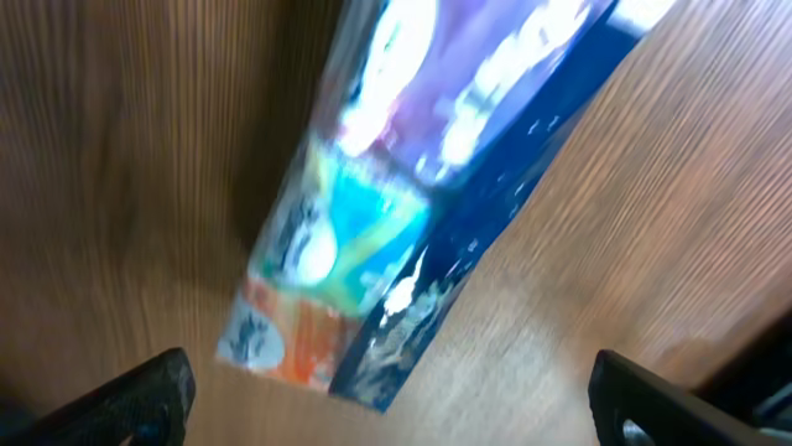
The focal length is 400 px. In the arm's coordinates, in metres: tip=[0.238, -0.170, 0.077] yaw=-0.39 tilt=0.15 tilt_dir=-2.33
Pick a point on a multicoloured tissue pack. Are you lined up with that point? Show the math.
Multicoloured tissue pack: at (463, 79)
Where the gripper would land: (396, 302)
Offset right in the picture ≈ 0.013 m
Offset up in the picture ≈ 0.061 m
Picture right, in the arm's axes = (cos(yaw), sin(yaw)) = (cos(-0.39), sin(-0.39)) = (0.925, -0.380)
Picture up, in the arm's axes = (-sin(yaw), cos(yaw)) = (0.380, 0.925)
Move = offset right × picture right + offset up × picture up = 0.013 × (0.925, -0.380) + 0.061 × (0.380, 0.925) = (0.035, 0.051) m
Target = tip + move = (0.238, -0.170) + (0.035, 0.051) = (0.273, -0.119) m
Distance to move = √(0.035² + 0.051²) = 0.062 m
Lined up (within 0.02 m)? 0.062 ≥ 0.02, so no
